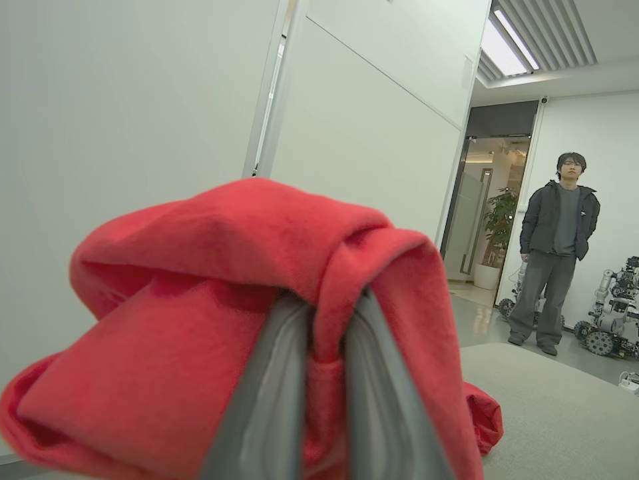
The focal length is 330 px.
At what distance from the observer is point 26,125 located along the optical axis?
0.551 m

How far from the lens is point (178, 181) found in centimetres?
74.8

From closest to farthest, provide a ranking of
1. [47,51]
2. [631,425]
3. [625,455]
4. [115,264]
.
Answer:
[115,264] → [47,51] → [625,455] → [631,425]

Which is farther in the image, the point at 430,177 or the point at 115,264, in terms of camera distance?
the point at 430,177

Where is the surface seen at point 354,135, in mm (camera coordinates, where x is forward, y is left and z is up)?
(1075, -118, 346)

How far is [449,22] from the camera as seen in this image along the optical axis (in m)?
1.275

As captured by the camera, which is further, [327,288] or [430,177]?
[430,177]

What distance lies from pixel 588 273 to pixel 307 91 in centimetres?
365.7

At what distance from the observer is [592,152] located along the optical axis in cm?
326.3

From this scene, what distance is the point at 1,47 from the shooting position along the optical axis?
50.2 centimetres

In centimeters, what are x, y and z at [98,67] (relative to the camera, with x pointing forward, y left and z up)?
(60.0, 42.6, 33.5)

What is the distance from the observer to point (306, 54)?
0.898m

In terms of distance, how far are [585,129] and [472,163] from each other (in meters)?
1.312

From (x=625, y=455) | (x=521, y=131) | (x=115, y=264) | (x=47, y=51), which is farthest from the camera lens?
(x=521, y=131)

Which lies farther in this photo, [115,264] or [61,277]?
[61,277]

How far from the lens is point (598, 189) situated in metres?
3.220

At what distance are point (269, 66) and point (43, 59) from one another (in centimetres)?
48.5

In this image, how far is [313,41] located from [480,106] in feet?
13.530

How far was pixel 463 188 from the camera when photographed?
4.449 meters

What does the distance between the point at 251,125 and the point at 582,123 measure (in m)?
3.963

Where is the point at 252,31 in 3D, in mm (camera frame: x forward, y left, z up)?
(784, 165, 517)

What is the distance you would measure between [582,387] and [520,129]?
381.8 cm

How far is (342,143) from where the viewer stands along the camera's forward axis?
3.437ft
